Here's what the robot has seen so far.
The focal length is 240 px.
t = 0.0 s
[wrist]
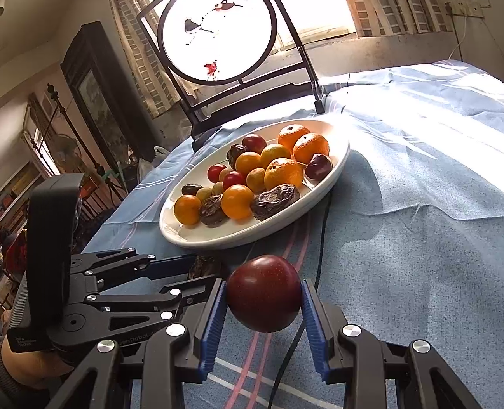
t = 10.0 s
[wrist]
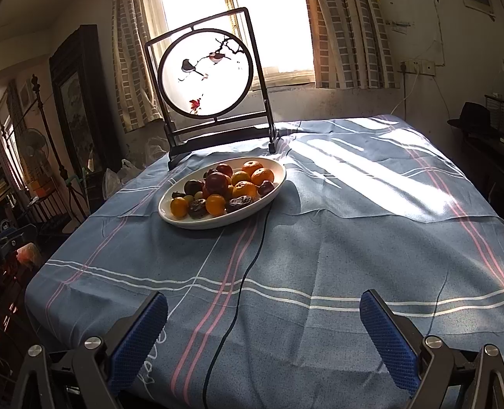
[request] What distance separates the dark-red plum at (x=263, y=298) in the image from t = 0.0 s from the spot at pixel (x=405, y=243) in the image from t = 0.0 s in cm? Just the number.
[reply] 12
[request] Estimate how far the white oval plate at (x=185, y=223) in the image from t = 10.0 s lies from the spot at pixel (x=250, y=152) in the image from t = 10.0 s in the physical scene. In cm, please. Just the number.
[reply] 41
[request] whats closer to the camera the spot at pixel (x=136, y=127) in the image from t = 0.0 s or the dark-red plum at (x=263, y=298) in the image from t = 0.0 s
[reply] dark-red plum at (x=263, y=298) in the image from t = 0.0 s
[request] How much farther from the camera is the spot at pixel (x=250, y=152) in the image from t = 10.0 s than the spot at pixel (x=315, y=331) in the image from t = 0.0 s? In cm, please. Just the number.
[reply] 63
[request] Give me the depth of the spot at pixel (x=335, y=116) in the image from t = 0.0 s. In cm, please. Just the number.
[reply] 39
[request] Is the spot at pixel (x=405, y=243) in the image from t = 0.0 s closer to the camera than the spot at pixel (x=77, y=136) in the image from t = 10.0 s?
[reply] Yes.
